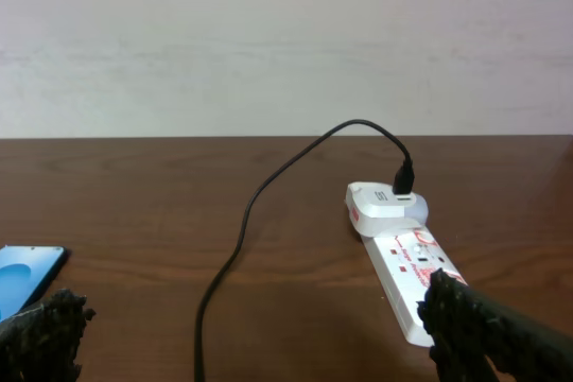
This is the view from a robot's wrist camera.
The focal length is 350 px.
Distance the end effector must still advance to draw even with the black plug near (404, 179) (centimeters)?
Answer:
23.3 cm.
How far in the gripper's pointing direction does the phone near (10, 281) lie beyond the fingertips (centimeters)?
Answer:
17.7 cm.
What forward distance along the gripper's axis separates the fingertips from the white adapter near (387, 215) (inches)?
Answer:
8.3 in.
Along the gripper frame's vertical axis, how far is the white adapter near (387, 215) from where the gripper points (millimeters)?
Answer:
Down: 85 mm.
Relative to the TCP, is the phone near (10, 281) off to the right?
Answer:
No.
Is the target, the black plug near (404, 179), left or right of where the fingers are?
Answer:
Right.
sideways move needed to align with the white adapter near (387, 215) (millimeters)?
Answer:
Right: 135 mm.
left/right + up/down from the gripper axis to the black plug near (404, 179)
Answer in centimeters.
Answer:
Right: 15.5 cm, then down: 5.7 cm.
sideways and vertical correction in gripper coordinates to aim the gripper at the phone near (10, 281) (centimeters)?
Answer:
Left: 21.5 cm, then down: 13.7 cm.
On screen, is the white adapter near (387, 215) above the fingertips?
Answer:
Yes.
